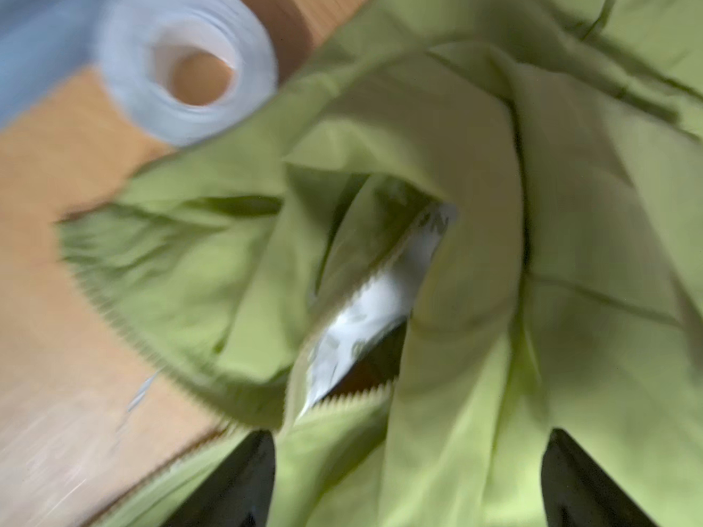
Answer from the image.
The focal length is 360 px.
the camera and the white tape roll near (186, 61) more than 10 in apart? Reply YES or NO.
NO
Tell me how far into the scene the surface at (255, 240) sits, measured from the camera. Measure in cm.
14.4 cm
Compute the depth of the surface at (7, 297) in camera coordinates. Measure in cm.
15.4 cm
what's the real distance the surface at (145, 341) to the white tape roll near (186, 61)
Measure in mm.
106 mm
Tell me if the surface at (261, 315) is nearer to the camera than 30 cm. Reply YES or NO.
YES
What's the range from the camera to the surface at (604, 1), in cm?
13.2 cm
